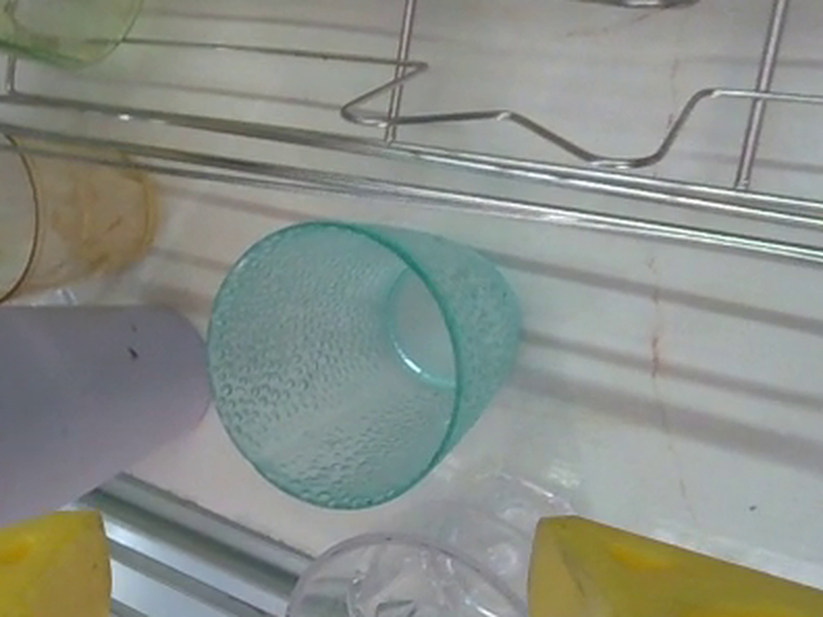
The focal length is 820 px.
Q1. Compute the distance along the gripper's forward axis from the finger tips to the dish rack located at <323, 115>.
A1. 9.5 in

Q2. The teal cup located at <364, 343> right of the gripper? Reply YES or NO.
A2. YES

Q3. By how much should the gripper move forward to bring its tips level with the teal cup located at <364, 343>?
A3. 7.4 in

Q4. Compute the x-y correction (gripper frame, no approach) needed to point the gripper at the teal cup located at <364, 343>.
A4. right by 0.7 in and down by 3.5 in

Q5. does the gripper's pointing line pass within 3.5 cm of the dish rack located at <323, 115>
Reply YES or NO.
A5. YES

